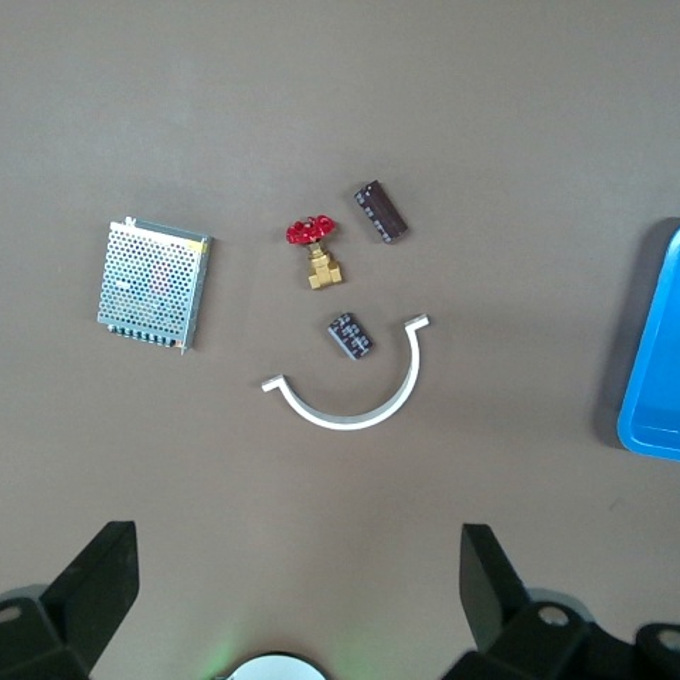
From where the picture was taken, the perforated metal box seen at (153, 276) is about 23.2 inches away.
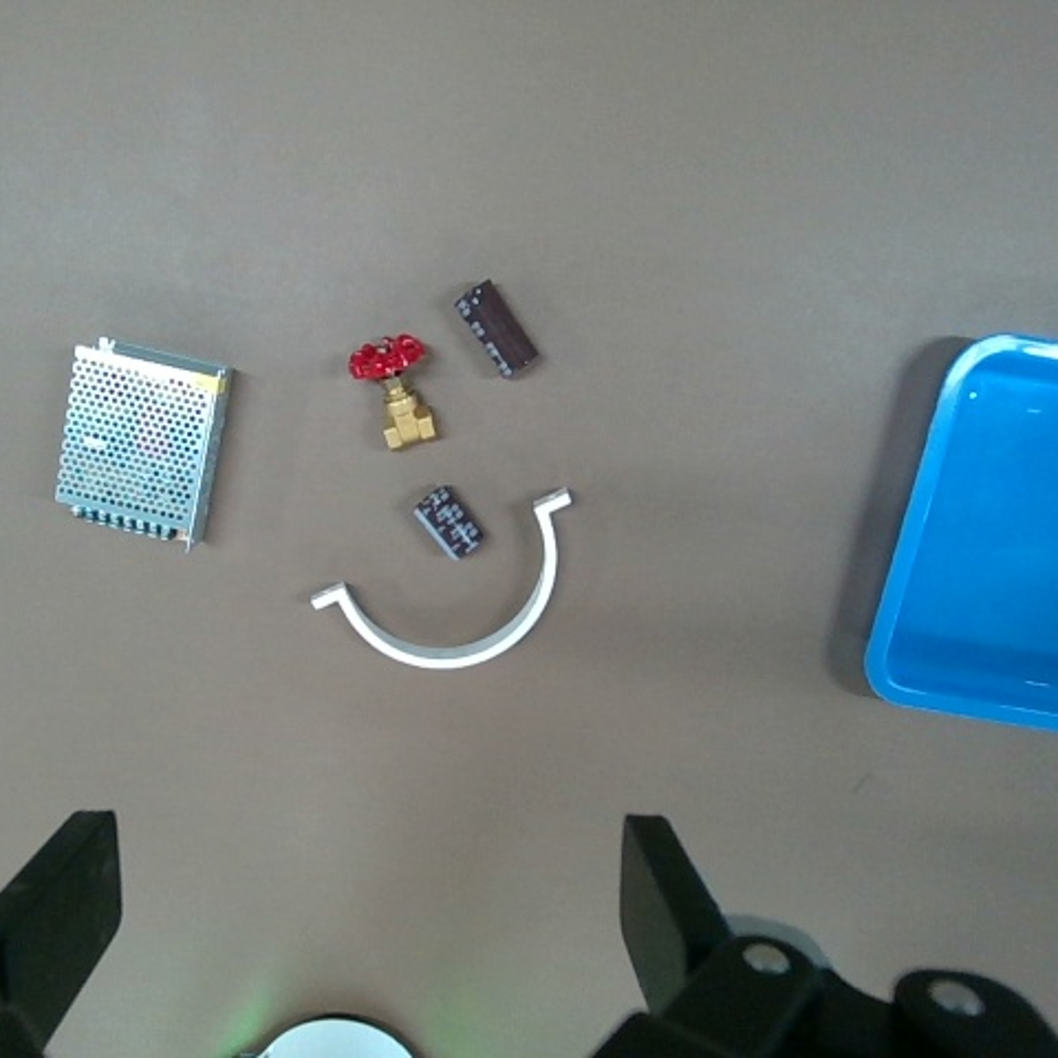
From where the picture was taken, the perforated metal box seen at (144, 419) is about 23.1 inches away.
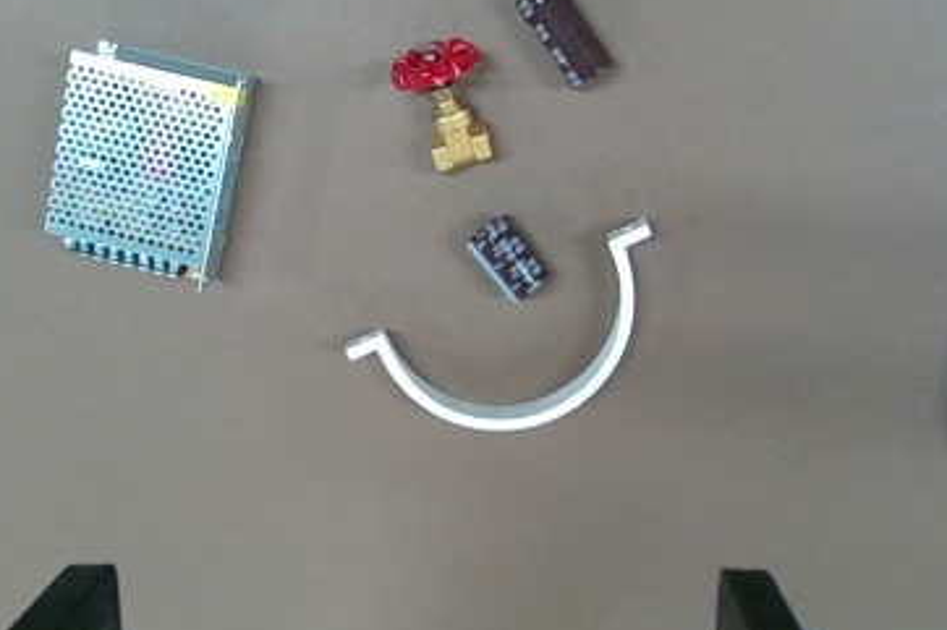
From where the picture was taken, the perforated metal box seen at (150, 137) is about 23.4 inches away.
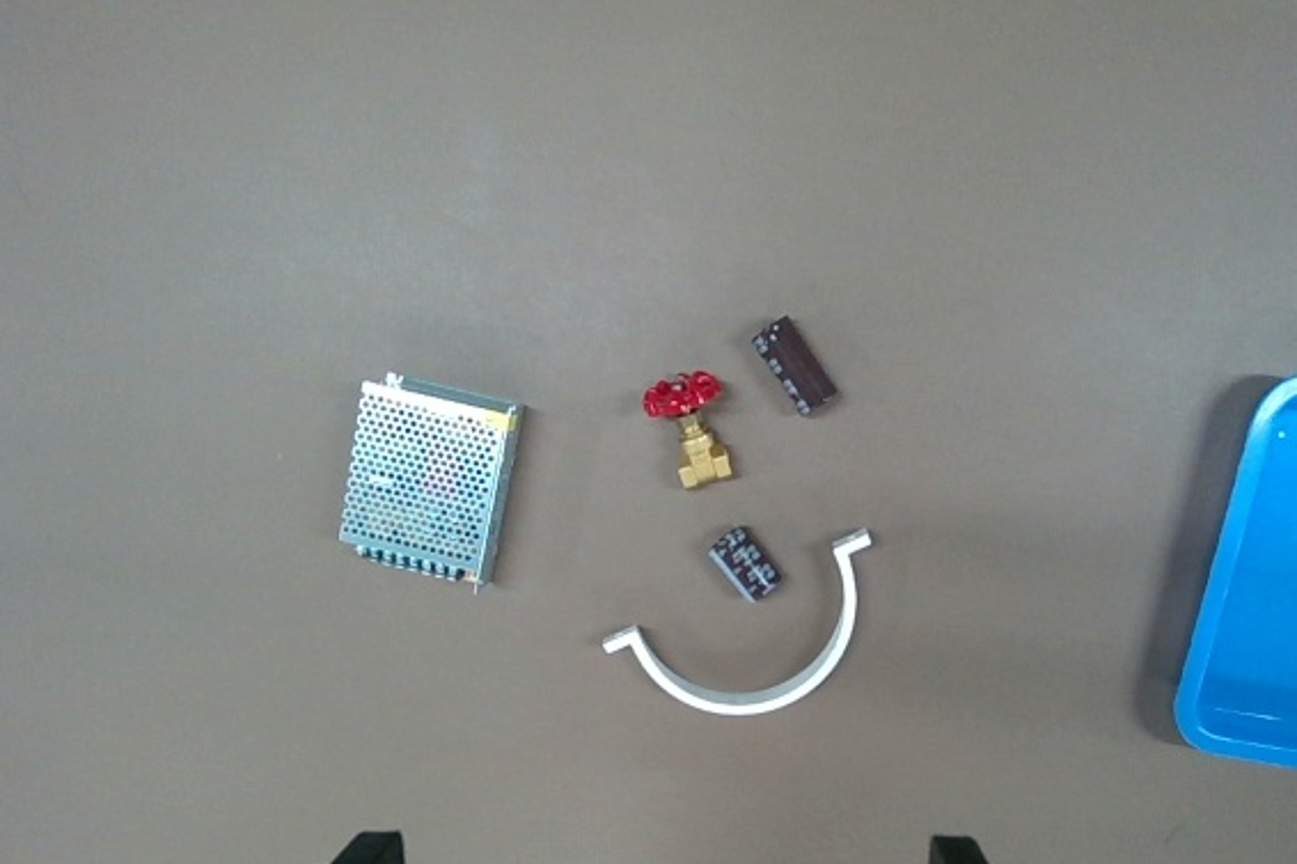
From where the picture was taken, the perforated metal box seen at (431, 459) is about 23.4 inches away.
